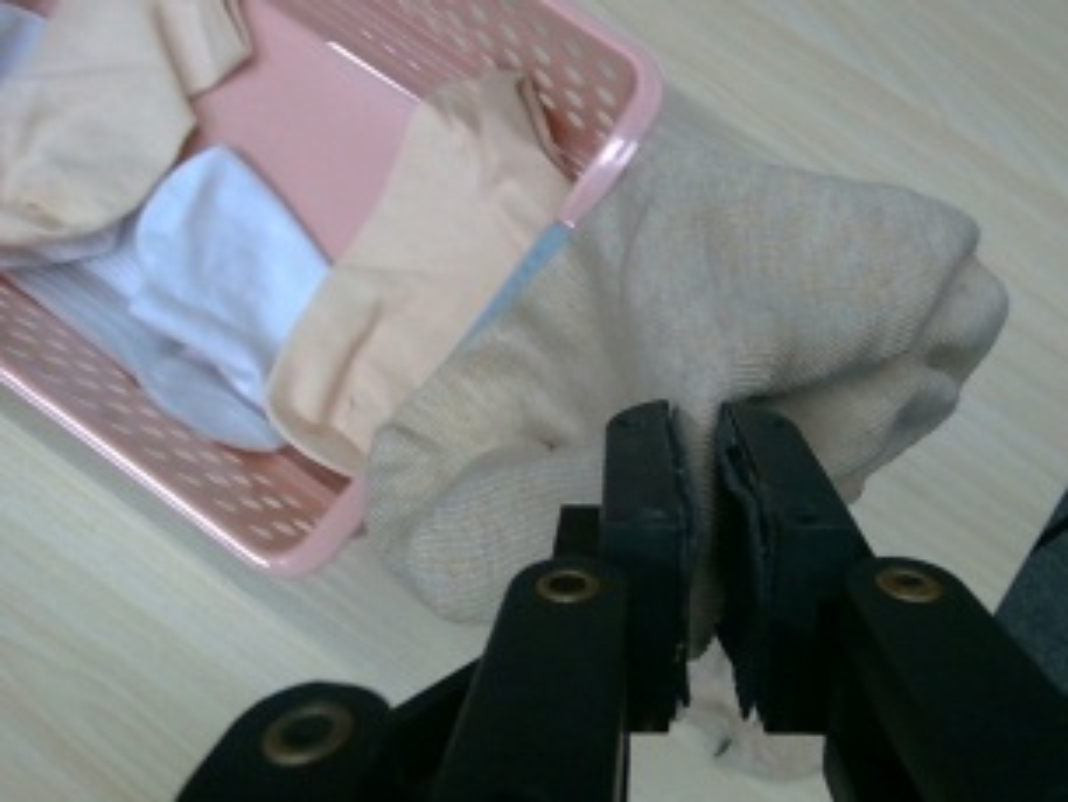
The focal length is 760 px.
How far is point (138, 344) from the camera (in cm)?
31.2
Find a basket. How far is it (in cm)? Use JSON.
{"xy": [355, 57], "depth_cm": 34.2}
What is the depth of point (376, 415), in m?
0.315
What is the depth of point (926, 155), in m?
0.343
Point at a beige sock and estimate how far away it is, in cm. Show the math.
Pixel: (61, 159)
Edges: (26, 64), (167, 168)
Size in pixels = √((167 − 26)² + (168 − 64)²) = 175 px
Actual size ≈ 7.6 cm
Distance = focal length × actual size / size in pixels = 760 × 7.6 / 175 = 33.0 cm
